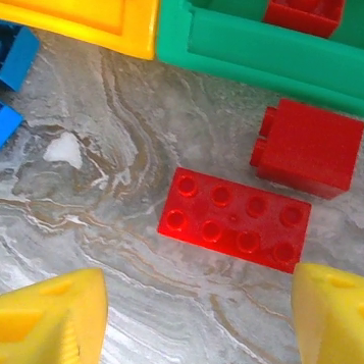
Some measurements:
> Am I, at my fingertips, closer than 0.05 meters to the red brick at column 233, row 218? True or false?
False.
